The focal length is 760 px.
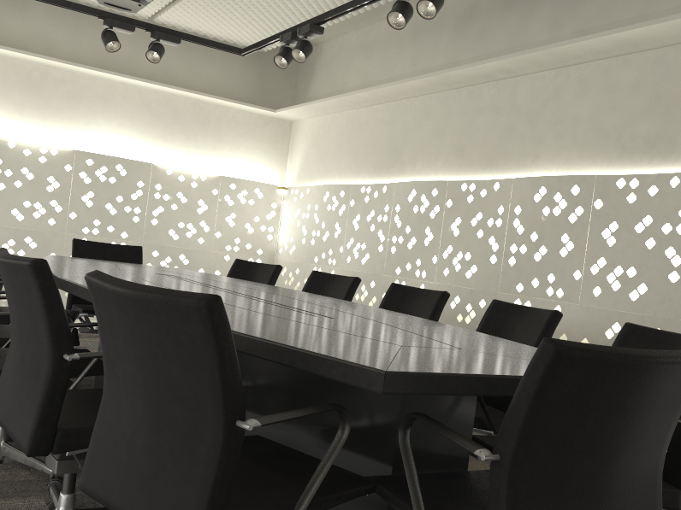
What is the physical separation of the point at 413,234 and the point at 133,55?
2892 millimetres

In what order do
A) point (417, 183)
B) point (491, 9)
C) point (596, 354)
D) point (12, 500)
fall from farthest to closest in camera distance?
point (417, 183), point (491, 9), point (12, 500), point (596, 354)

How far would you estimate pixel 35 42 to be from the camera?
19.3 feet

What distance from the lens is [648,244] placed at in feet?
11.5

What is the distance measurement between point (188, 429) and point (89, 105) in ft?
17.4

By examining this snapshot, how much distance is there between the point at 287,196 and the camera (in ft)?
22.2

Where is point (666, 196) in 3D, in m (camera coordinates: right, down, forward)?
(1.48, -0.27, 3.39)

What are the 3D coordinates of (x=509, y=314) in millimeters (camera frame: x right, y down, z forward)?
(629, 223, 2800)

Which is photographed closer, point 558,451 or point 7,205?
point 558,451

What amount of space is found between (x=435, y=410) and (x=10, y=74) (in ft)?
17.0

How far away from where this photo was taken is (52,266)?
3.18 m

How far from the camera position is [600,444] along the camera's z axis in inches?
50.8

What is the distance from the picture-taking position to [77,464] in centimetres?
193

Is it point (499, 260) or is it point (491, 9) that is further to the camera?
point (491, 9)

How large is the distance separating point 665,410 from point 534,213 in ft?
9.15

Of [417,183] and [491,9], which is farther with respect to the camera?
[417,183]

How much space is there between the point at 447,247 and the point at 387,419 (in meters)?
3.08

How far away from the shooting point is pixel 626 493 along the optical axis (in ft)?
4.45

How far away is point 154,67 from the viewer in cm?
635

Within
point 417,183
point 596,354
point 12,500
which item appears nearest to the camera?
point 596,354

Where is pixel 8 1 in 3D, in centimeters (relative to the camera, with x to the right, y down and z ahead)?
(-246, -189, 579)

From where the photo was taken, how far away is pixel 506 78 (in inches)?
177

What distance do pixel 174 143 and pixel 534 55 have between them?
3.47 metres
